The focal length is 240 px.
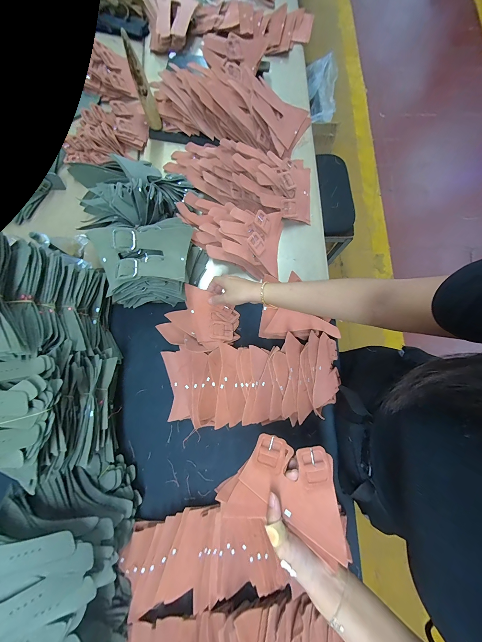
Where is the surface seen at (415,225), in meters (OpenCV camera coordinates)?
(1.126, -0.621, 1.545)

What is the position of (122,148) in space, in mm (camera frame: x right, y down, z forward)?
(-336, -492, 679)

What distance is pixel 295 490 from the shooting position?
0.34 meters

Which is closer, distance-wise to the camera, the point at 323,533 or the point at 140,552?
the point at 323,533

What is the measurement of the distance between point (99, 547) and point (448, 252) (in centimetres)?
197.2

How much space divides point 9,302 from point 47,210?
46.9 centimetres

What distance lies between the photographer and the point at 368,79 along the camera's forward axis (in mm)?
1845

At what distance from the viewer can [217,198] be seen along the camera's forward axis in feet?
2.15

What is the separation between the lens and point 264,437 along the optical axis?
39.8 cm

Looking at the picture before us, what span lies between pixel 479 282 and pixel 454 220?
1819 millimetres

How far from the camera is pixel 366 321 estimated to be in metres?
0.38

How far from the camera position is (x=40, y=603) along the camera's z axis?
0.988ft

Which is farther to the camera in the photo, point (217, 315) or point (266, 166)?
point (266, 166)

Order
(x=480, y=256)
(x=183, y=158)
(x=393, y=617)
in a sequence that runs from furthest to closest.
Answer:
(x=480, y=256) → (x=183, y=158) → (x=393, y=617)

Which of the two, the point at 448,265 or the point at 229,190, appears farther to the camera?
the point at 448,265

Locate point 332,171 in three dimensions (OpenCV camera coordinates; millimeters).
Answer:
(355, -584, 931)

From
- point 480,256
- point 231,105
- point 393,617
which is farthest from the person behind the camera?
point 480,256

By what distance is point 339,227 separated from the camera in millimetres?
938

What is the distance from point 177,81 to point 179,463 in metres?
0.95

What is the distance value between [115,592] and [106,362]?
0.43 metres

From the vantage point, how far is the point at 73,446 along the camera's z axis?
1.308ft

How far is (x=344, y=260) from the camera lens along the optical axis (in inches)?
56.08

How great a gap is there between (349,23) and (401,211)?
141.8 centimetres
